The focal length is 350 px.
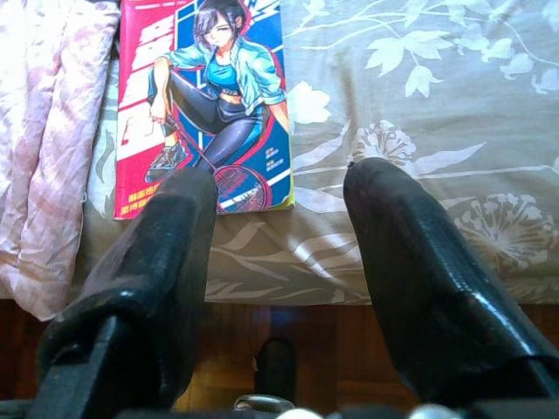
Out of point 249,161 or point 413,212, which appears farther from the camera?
point 249,161

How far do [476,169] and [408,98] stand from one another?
0.081m

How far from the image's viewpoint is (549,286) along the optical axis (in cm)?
33.4

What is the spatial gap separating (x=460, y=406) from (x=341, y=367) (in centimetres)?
66.9

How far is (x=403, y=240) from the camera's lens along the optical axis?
6.5 cm

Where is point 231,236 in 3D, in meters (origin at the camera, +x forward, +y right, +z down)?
(0.293, -0.039, 0.027)

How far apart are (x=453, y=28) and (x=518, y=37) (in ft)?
0.180

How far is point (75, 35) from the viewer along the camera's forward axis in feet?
0.994

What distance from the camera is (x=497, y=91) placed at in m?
0.293

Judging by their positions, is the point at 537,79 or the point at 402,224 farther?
the point at 537,79

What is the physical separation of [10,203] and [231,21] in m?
0.243

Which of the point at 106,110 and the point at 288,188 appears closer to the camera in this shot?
the point at 288,188

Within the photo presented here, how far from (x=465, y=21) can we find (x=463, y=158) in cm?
13.0

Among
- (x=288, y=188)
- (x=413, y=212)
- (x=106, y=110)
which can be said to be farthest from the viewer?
(x=106, y=110)

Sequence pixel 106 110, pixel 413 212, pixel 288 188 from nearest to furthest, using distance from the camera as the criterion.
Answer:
pixel 413 212
pixel 288 188
pixel 106 110

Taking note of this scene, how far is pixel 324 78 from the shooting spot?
0.307 m

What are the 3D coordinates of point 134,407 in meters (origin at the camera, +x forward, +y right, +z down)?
(0.061, -0.025, 0.036)

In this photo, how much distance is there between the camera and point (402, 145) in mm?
289

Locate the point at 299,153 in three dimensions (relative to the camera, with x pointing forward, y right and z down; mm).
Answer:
(294, 18, -43)

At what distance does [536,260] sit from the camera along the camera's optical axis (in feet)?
0.939

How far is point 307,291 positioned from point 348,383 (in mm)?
382

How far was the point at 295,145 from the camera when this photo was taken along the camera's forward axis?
0.966 feet

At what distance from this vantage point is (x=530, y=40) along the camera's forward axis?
0.301m
